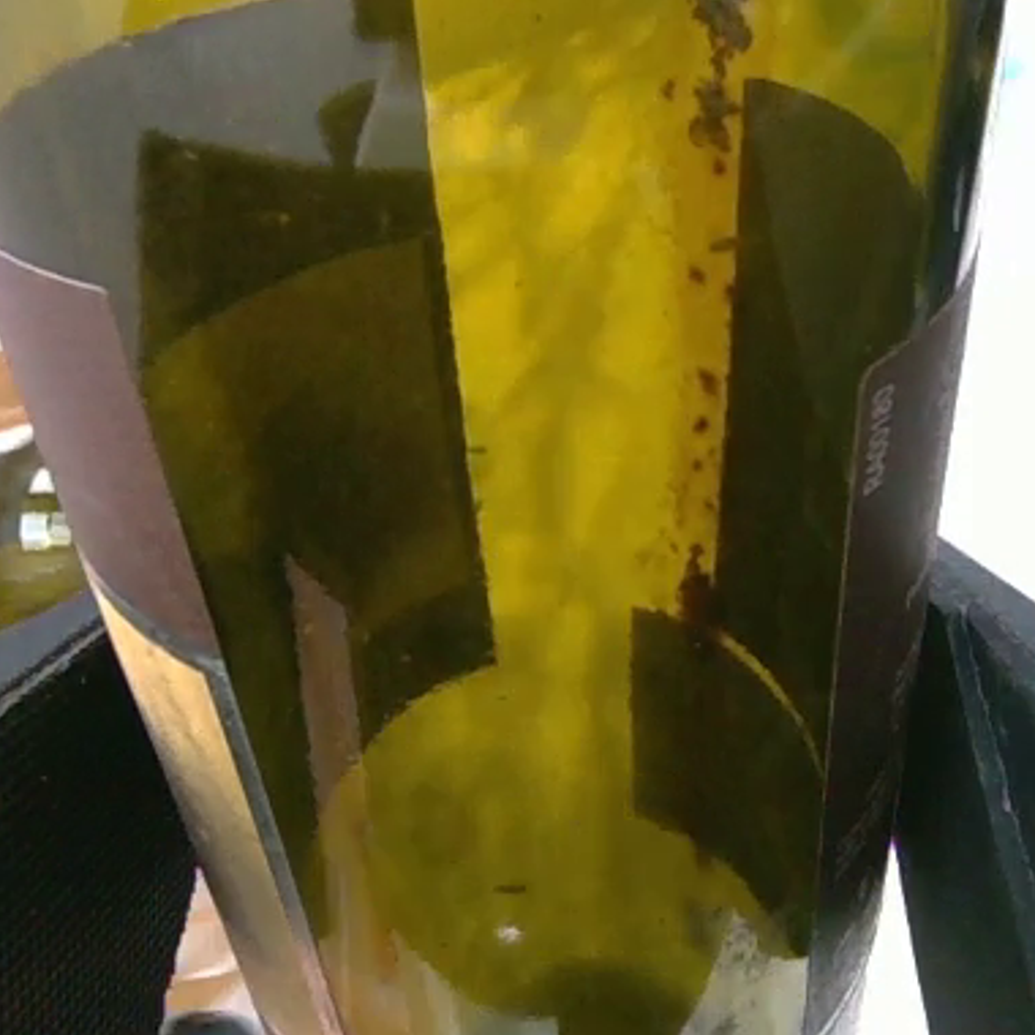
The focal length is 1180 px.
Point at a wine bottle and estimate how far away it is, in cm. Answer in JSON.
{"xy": [445, 42], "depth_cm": 5.6}
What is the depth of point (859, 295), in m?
0.069
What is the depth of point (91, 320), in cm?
6.3
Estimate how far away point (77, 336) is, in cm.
6.4
